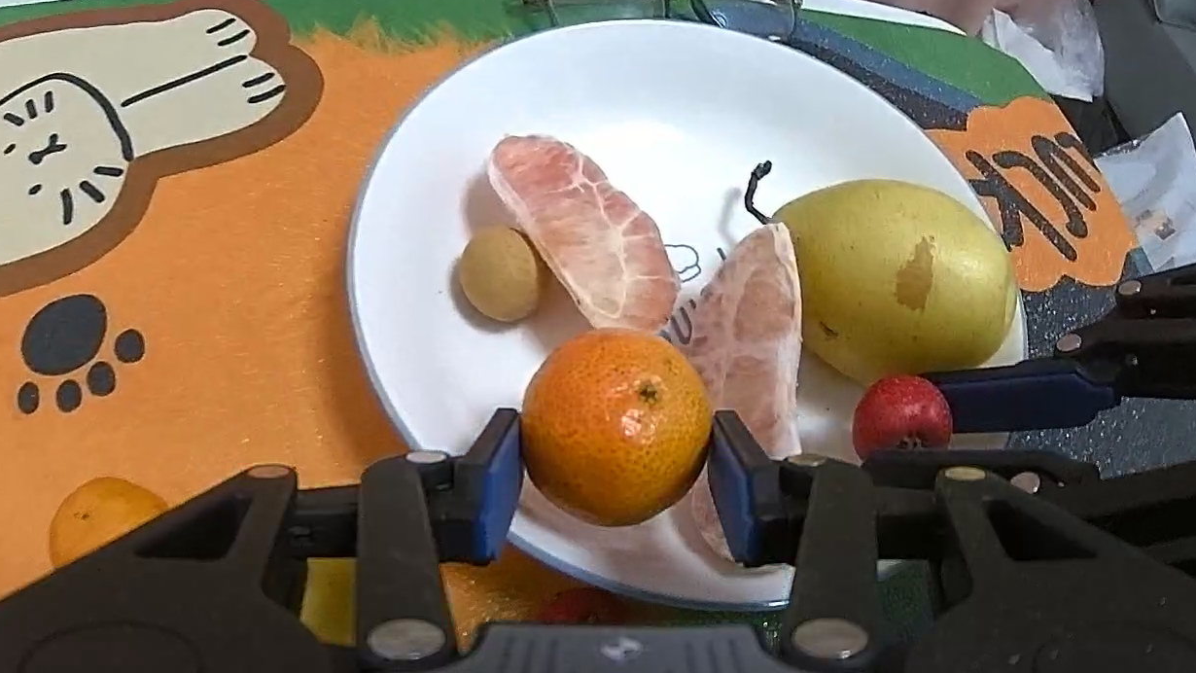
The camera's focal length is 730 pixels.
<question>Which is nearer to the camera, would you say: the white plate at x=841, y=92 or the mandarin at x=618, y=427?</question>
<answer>The mandarin, it seems.</answer>
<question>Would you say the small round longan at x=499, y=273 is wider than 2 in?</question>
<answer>No</answer>
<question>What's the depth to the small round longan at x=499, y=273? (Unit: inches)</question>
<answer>7.9 in or so.</answer>
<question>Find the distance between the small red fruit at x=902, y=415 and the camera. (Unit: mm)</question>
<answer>Depth: 165 mm.</answer>
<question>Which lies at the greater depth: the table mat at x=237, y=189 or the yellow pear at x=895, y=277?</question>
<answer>The table mat is further away.</answer>
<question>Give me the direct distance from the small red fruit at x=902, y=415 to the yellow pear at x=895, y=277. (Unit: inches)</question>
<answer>That's roughly 1.4 in.</answer>
